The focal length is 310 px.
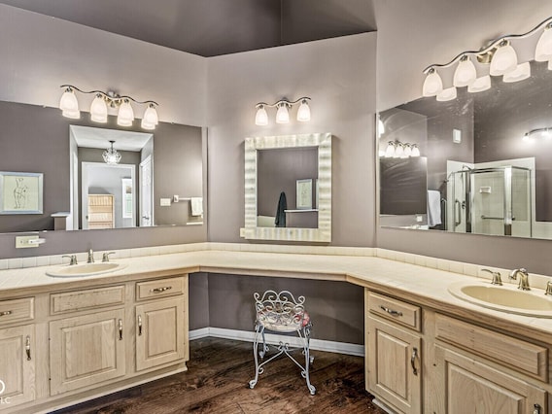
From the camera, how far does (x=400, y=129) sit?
7.90 feet

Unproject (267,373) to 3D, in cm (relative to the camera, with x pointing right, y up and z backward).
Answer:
(-7, -127, -235)

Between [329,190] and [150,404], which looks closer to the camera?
[150,404]

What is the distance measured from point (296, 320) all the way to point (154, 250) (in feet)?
4.62

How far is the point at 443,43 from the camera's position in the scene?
2.16 meters

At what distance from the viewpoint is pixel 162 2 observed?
2915mm

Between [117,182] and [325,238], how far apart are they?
1.81 meters

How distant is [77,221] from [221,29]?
7.74 ft

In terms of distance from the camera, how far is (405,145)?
93.8 inches

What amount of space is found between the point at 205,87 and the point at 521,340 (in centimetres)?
290

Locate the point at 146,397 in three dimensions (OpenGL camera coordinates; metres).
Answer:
(-0.88, -1.29, -2.04)

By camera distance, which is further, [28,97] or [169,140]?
[169,140]

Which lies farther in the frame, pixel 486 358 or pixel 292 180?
pixel 292 180

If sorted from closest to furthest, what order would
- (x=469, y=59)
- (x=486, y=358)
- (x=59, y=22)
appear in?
(x=486, y=358) → (x=469, y=59) → (x=59, y=22)

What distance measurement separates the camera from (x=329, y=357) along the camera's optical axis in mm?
2596

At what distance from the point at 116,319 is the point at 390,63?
2.76 metres

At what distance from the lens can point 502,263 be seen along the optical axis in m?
1.85

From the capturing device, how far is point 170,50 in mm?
2767

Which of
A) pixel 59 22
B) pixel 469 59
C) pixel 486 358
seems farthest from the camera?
pixel 59 22

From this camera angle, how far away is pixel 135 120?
8.57 ft

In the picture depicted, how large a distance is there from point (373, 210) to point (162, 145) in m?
1.92

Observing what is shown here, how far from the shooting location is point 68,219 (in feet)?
7.61

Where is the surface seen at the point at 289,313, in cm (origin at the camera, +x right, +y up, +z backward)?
(9, -76, -221)
